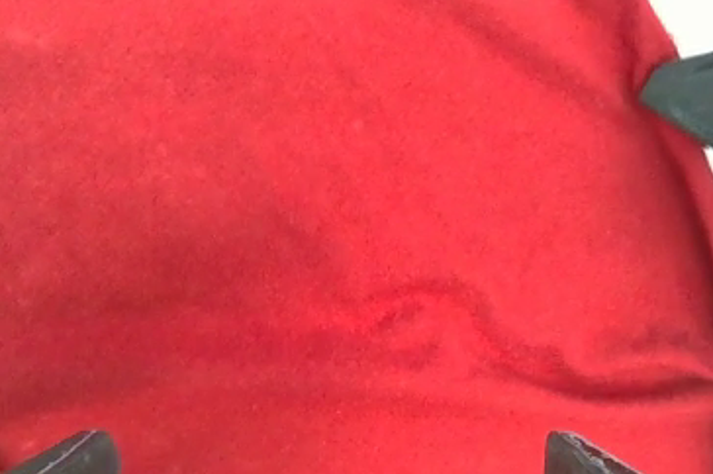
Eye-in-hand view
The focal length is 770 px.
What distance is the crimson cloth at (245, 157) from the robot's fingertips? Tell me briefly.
The separation between the fingertips and the crimson cloth at (245, 157) measures 92mm.

